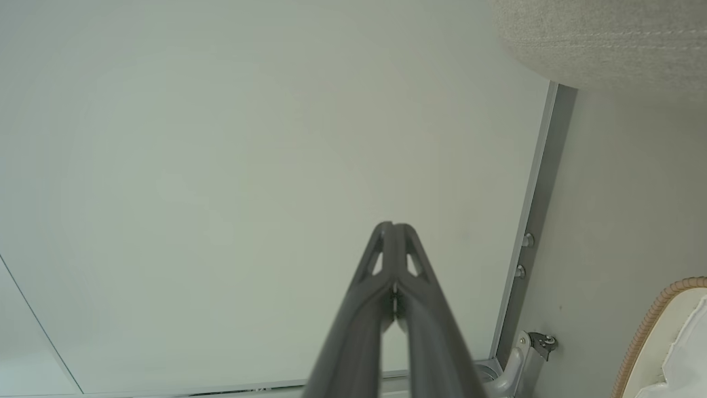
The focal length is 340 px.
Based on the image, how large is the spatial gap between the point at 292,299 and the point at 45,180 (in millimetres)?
556

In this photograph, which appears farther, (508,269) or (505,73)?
(508,269)

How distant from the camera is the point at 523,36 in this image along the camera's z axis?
289mm

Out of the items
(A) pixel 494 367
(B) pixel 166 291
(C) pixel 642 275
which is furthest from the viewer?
(A) pixel 494 367

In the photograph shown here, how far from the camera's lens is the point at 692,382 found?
0.341m

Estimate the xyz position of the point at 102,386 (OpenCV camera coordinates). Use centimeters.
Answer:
(-69.8, 52.3, 94.7)

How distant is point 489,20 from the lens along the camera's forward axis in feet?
1.889

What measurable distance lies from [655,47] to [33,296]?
1156 mm

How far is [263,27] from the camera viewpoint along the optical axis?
1.911ft

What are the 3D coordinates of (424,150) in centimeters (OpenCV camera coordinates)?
(14.6, -9.9, 67.6)

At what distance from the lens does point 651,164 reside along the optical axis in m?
0.484

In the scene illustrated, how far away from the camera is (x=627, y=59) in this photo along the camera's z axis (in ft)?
0.616

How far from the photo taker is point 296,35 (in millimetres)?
588

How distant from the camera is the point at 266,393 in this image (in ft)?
3.046

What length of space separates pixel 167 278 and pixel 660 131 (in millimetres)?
999

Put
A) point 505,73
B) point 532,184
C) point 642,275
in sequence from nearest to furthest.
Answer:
point 642,275 < point 505,73 < point 532,184

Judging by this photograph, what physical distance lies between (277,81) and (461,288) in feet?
2.106

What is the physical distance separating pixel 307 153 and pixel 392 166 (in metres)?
0.175

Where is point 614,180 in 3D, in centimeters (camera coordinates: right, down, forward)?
(47.3, -3.4, 56.1)

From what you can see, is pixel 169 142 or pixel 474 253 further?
pixel 474 253

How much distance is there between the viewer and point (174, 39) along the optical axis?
1.928ft

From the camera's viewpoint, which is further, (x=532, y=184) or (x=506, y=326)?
(x=506, y=326)

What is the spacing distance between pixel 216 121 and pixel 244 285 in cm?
38.4
